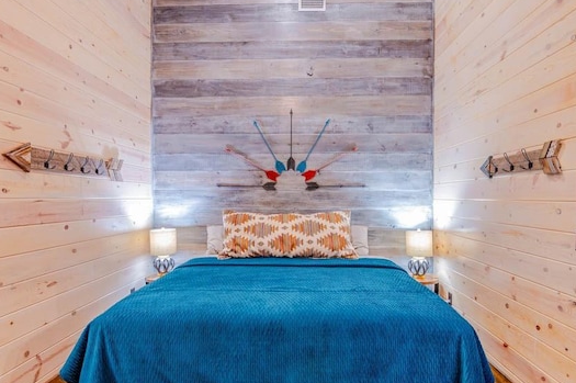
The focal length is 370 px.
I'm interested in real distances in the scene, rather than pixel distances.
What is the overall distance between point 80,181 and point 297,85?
1.96 metres

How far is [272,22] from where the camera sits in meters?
3.43

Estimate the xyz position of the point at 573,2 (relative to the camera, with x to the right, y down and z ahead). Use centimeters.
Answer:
(128, -85, 166)

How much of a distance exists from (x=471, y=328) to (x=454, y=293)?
1507 mm

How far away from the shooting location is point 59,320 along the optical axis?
2.19 meters

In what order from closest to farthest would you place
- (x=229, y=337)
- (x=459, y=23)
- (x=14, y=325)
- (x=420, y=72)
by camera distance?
(x=229, y=337)
(x=14, y=325)
(x=459, y=23)
(x=420, y=72)

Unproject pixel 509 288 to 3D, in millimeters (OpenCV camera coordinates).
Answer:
(1294, 564, 2113)

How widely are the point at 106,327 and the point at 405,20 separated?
332cm

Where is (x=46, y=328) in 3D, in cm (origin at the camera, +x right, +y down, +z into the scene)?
(-134, 76, 207)

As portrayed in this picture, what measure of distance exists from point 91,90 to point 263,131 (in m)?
1.41

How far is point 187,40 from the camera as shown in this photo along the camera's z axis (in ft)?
11.4

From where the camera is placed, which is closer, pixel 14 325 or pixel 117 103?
pixel 14 325

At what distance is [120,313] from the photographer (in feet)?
5.47

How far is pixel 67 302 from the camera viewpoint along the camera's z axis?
2.26m

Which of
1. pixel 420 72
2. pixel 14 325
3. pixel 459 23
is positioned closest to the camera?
pixel 14 325

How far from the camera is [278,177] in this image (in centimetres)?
342

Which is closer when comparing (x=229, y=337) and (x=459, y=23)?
(x=229, y=337)

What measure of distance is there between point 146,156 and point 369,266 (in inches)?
85.6

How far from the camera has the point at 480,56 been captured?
250 cm

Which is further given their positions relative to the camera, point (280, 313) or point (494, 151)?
point (494, 151)

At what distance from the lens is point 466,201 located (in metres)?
2.68

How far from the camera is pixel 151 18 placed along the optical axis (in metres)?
3.47

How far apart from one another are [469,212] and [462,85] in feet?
3.15
